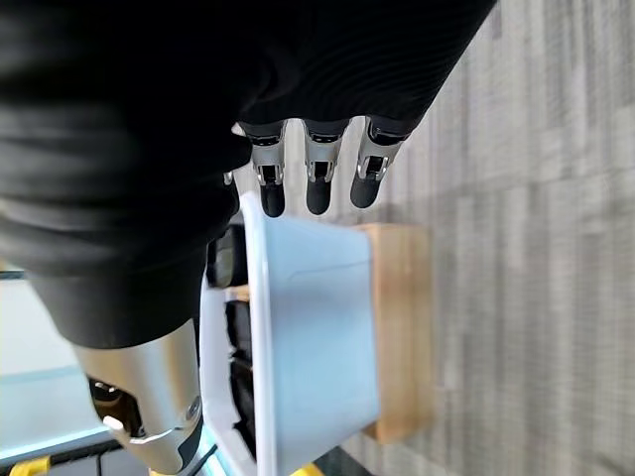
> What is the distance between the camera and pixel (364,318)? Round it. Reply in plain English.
Close to 20 in.
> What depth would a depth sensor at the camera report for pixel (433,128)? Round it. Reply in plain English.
It's 22 in away.
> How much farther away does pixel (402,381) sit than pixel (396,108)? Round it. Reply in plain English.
Pixel (402,381) is farther by 18 in.
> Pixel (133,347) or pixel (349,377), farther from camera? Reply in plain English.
It would be pixel (349,377).
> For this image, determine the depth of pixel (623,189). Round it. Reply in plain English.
15 in from the camera.
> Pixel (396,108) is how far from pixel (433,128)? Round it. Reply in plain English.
It's about 22 in.
